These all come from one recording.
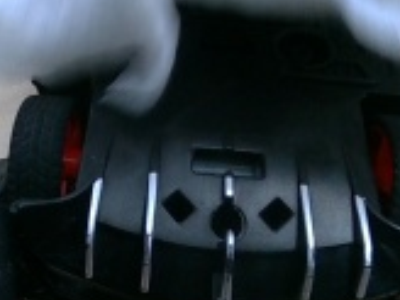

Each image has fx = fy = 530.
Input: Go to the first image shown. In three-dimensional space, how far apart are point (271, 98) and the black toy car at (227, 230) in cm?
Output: Looks like 2.2 centimeters.
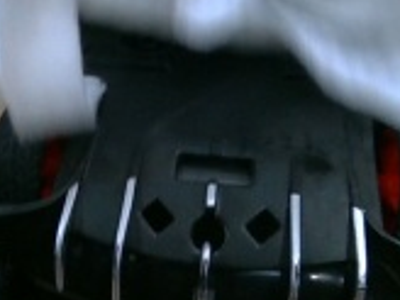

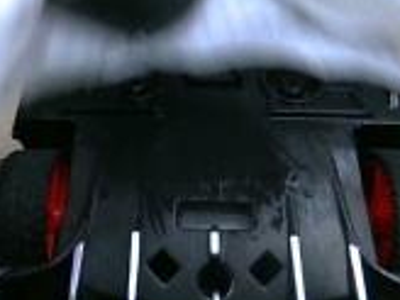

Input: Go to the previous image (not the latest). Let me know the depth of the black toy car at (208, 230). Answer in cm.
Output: About 7.0 centimeters.
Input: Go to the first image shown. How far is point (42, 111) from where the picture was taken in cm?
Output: It's about 8.0 centimeters away.
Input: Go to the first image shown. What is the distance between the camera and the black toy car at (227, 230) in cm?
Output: Somewhere near 7.1 centimeters.
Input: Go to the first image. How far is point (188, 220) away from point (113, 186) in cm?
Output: Roughly 1.1 centimeters.
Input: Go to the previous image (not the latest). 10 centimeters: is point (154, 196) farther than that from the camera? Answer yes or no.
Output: no
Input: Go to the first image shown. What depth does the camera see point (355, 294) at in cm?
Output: Depth: 7.4 centimeters.
